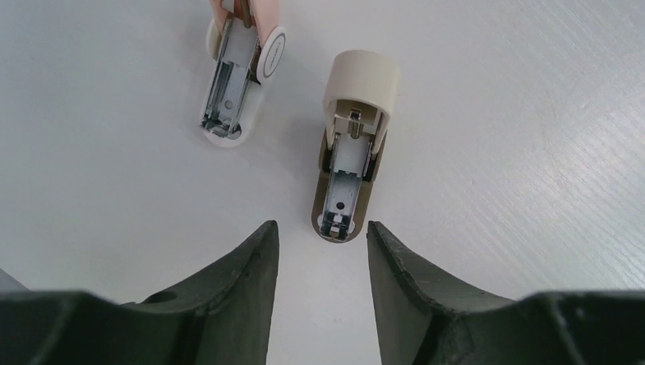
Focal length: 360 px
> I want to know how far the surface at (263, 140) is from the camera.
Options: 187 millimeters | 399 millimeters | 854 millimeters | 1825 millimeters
187 millimeters
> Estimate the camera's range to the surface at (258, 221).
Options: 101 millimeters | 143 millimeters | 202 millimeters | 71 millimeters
202 millimeters
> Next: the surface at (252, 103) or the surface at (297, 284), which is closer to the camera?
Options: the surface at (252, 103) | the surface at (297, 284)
the surface at (252, 103)
